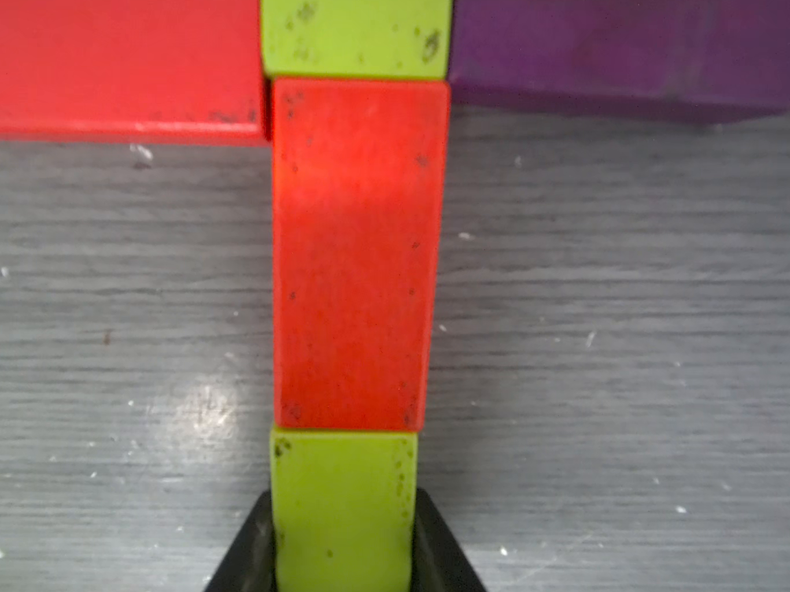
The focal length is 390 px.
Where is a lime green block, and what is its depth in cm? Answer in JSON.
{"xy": [364, 39], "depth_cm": 5.9}
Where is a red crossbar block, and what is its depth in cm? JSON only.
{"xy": [349, 390], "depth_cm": 7.0}
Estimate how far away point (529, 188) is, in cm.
7.8
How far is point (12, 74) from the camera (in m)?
0.06
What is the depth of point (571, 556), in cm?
9.7
